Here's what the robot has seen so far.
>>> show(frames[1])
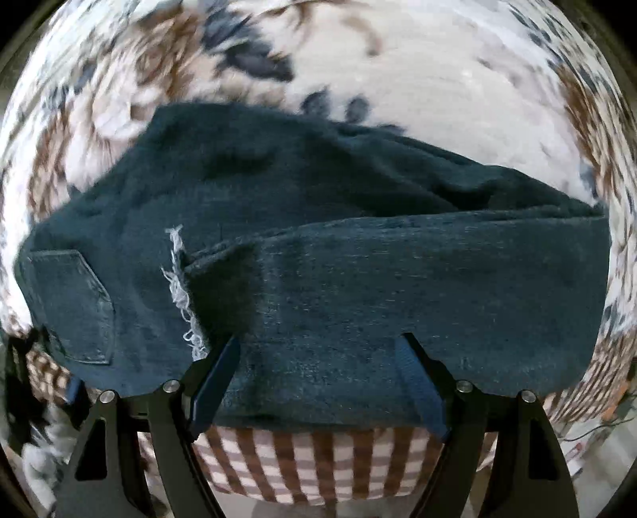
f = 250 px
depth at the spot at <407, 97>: 273 millimeters
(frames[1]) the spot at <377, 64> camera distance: 263 millimeters
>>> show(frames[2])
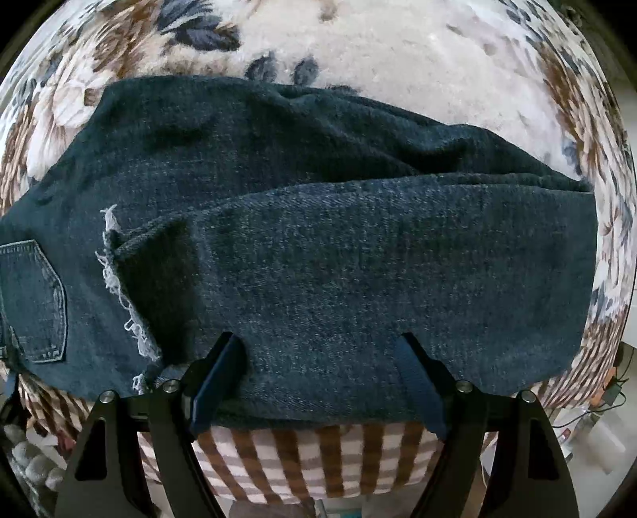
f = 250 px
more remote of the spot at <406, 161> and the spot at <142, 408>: The spot at <406, 161>
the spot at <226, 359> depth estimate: 97 millimeters
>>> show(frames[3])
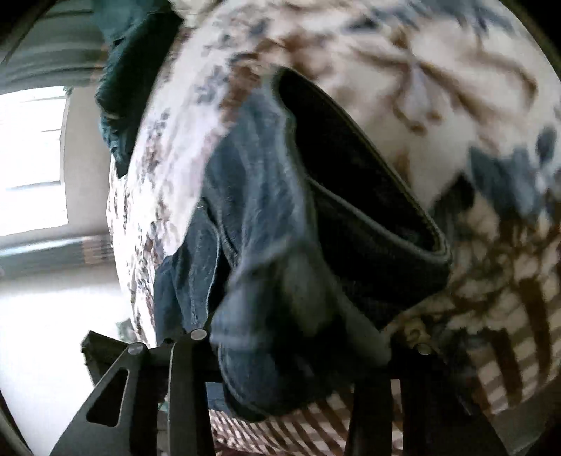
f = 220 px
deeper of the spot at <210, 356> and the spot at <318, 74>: The spot at <318, 74>
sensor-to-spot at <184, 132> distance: 315 millimeters
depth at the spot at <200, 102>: 275 millimeters
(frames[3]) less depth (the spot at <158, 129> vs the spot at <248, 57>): The spot at <248, 57>
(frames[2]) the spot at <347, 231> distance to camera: 101 millimeters
